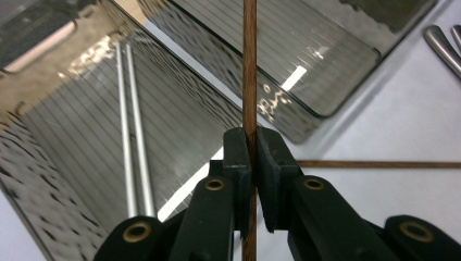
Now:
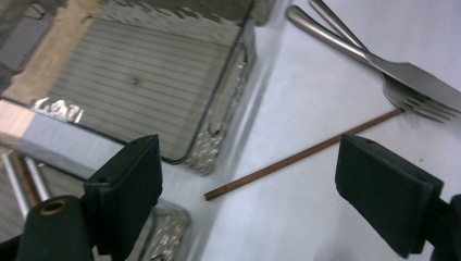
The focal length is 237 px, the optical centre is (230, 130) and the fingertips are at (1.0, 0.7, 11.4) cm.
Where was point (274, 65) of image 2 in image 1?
[394, 74]
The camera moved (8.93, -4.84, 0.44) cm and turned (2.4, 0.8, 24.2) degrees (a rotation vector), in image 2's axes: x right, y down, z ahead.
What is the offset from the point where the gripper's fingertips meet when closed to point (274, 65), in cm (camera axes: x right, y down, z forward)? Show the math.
In image 1: (394, 74)
Lens distortion: small
With the camera's turn undone = (394, 74) rotated by (-2.4, -0.8, -24.2) degrees = (353, 25)
Parallax in x = 353 − 274 = 79 px
Pixels from centre = 353 − 230 = 123 px
Depth = (focal length × move right − pixels from centre × move ahead) / parallax = (237 × 8.93 − 123 × 0.44) / 79 = (2116.41 − 54.12) / 79 = 2062.29 / 79 = 26.1 cm
Right of the camera = (x − centre x) × depth / focal length = (274 − 230) × 26.1 / 237 = 4.8 cm
Down from the camera = (y − centre y) × depth / focal length = (65 − 130) × 26.1 / 237 = -7.2 cm
From the fingertips = (right, down, depth) − fingertips = (4.8, -7.2, 26.1) − (1.0, 0.7, 11.4) = (3.8, -7.9, 14.7) cm
Between the fingers? no
